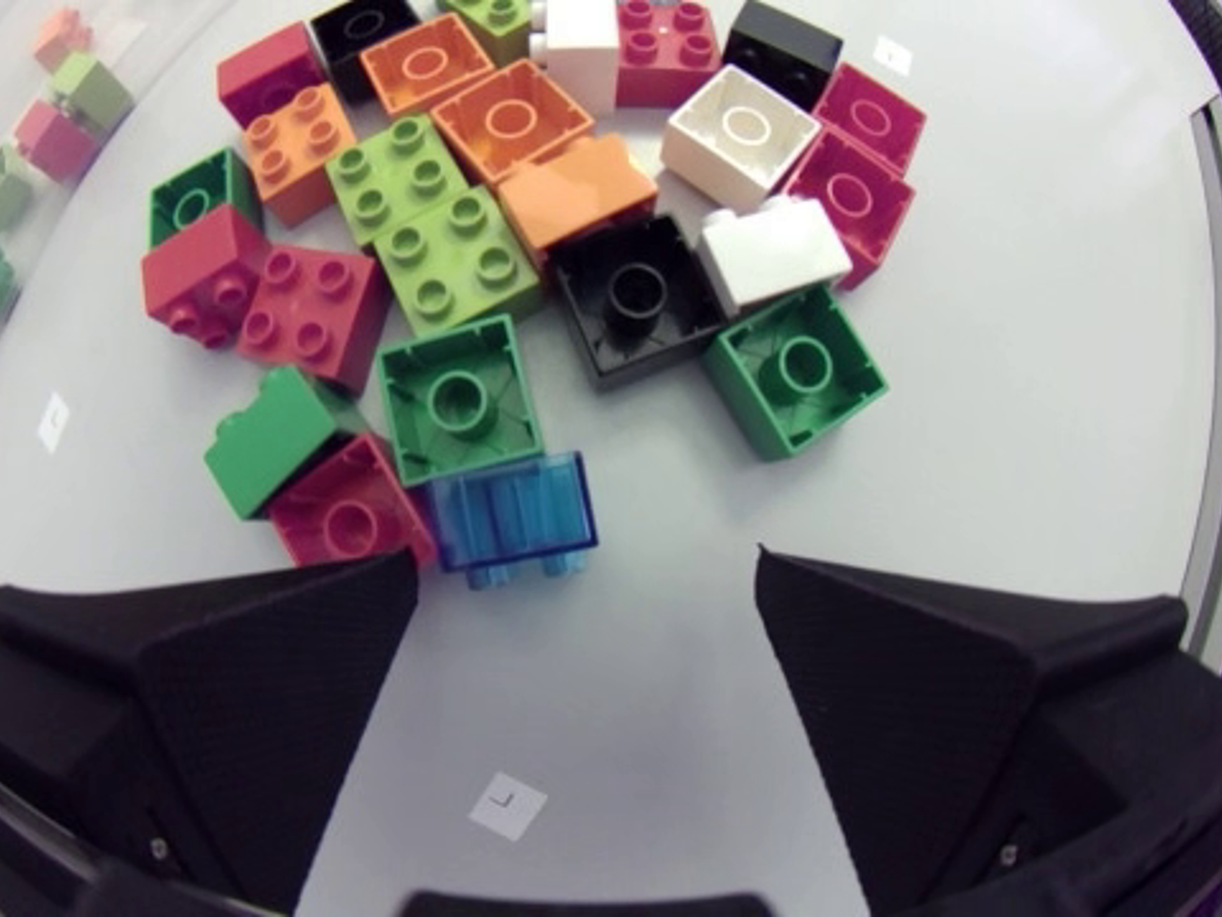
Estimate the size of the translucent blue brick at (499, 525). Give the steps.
True size ≈ 3.0 cm
Edge pixels: (438, 538), (588, 508)
Size in pixels = √((588 - 438)² + (538 - 508)²) = 153 px
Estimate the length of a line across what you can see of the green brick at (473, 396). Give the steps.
True size ≈ 3.2 cm
Edge pixels: (387, 418), (525, 383)
Size in pixels = √((525 - 387)² + (418 - 383)²) = 142 px
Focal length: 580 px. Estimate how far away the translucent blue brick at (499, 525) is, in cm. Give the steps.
Distance = focal length · true size / size in pixels = 580 · 3.0 / 153 = 11.4 cm
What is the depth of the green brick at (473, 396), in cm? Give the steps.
Distance = focal length · true size / size in pixels = 580 · 3.2 / 142 = 13.1 cm
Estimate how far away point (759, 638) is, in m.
0.135
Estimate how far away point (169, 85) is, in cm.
16.6
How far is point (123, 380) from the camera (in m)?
0.145
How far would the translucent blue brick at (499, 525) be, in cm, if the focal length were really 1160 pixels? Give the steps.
Distance = focal length · true size / size in pixels = 1160 · 3.0 / 153 = 22.7 cm
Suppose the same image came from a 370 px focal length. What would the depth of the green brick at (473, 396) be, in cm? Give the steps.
Distance = focal length · true size / size in pixels = 370 · 3.2 / 142 = 8.3 cm
